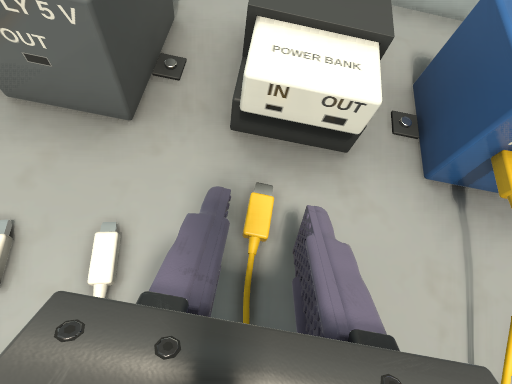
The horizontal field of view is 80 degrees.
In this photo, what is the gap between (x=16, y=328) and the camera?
0.157 metres

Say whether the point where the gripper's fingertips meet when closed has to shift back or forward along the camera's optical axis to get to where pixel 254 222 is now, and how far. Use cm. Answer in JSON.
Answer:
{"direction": "forward", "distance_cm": 3.7}

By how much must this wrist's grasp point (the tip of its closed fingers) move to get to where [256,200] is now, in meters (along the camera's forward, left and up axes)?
(0.044, 0.003, 0.009)

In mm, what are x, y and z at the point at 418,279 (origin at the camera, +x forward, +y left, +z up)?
(197, -105, -57)

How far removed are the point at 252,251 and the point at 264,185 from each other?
0.046 m

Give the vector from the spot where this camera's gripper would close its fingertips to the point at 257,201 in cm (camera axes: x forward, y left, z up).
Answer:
(4.3, 0.3, 0.8)

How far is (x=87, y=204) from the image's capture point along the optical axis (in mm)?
190

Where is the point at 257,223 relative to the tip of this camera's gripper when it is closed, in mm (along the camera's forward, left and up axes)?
(37, 3, -5)

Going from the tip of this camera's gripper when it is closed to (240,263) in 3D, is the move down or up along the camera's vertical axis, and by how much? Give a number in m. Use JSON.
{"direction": "down", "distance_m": 0.029}

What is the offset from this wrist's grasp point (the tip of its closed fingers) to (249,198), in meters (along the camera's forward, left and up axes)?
(0.051, 0.008, 0.010)

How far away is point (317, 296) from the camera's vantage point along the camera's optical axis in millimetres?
95

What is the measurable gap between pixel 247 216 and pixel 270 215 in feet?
0.048

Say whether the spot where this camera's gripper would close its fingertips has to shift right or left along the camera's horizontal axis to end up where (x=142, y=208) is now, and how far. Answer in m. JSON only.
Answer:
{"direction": "left", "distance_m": 0.076}

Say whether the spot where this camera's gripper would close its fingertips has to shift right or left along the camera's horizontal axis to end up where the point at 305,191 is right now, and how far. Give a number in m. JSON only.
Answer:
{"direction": "right", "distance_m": 0.031}

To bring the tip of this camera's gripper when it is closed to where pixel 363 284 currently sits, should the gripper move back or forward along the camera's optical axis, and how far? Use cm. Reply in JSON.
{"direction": "back", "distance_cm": 5.3}

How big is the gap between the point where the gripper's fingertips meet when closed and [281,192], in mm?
62

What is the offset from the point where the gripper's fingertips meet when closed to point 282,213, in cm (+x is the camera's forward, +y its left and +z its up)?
(5.2, -1.4, 0.0)

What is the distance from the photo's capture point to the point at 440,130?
22.1 cm

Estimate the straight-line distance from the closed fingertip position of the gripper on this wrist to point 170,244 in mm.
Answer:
67

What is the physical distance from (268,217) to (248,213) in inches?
0.51
